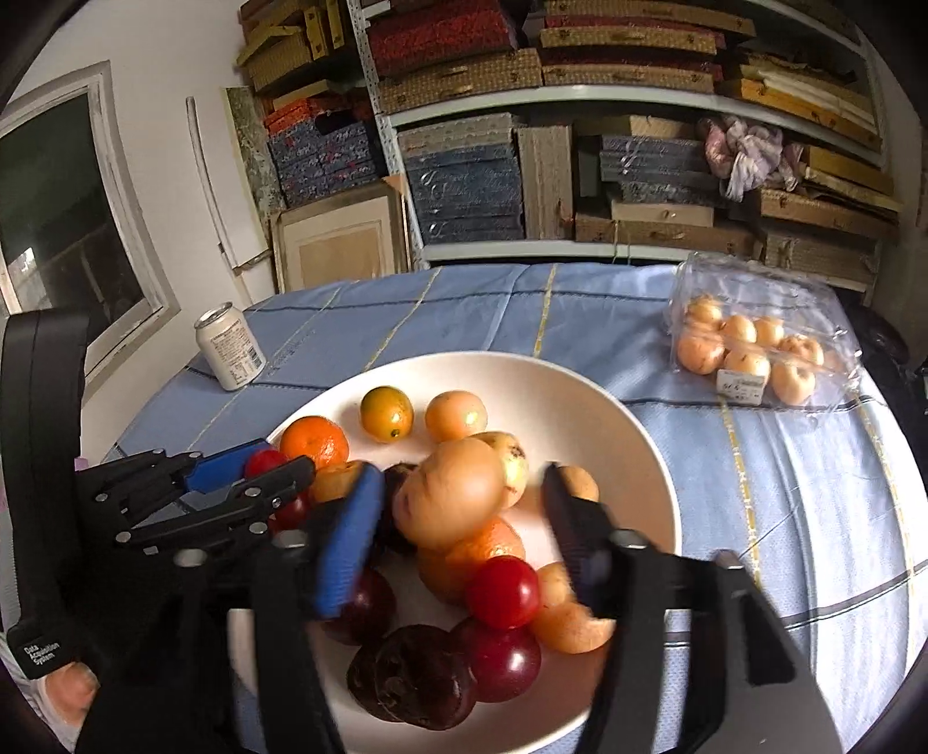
1. If the red tomato at pixel x=500, y=595 and the small orange fruit at pixel x=388, y=414 were towed in a line straight toward the camera, would the red tomato at pixel x=500, y=595 be in front?
Yes.
2. Relative to the small orange fruit at pixel x=388, y=414, does the red tomato at pixel x=500, y=595 belong to the foreground or the background of the shot?
The foreground.
